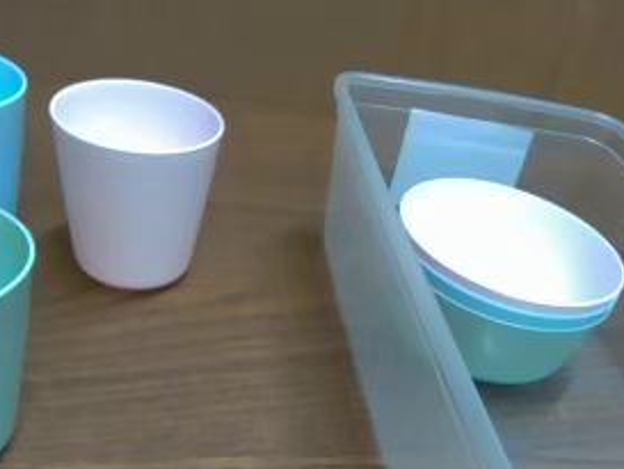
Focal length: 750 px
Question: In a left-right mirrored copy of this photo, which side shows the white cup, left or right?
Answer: right

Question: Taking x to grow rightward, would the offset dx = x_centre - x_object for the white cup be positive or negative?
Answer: positive

